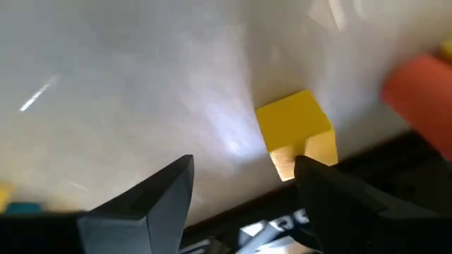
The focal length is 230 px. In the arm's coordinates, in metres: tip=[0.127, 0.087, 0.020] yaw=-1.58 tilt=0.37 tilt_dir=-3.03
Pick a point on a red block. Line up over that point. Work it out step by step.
Red block: pixel (424, 77)
Where the gripper would land: (239, 124)
Error right in the image ≈ 0.088 m
Error up in the image ≈ 0.032 m
Image right, in the arm's axes = (cos(yaw), sin(yaw)) = (cos(-1.58), sin(-1.58)) = (-0.009, -1.000)
Image up, in the arm's axes = (-sin(yaw), cos(yaw)) = (1.000, -0.009)
Move = error right × image right + error up × image up = 0.088 × (-0.009, -1.000) + 0.032 × (1.000, -0.009) = (0.031, -0.088) m
Goal = tip + move = (0.127, 0.087) + (0.031, -0.088) = (0.158, -0.001) m
Length of the move = √(0.031² + (-0.088)²) = 0.093 m
Lined up already (within 0.02 m)? 0.093 ≥ 0.02, so no
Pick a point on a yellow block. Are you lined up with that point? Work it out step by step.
Yellow block: pixel (295, 132)
Where the gripper would land: (239, 124)
Error right in the image ≈ 0.023 m
Error up in the image ≈ 0.014 m (as if seen from straight overhead; perspective puts the point's pixel below the landing spot)
Image right, in the arm's axes = (cos(yaw), sin(yaw)) = (cos(-1.58), sin(-1.58)) = (-0.009, -1.000)
Image up, in the arm's axes = (-sin(yaw), cos(yaw)) = (1.000, -0.009)
Move = error right × image right + error up × image up = 0.023 × (-0.009, -1.000) + 0.014 × (1.000, -0.009) = (0.014, -0.023) m
Goal = tip + move = (0.127, 0.087) + (0.014, -0.023) = (0.141, 0.064) m
Length of the move = √(0.014² + (-0.023)²) = 0.027 m
Lined up (within 0.02 m)? 0.027 ≥ 0.02, so no
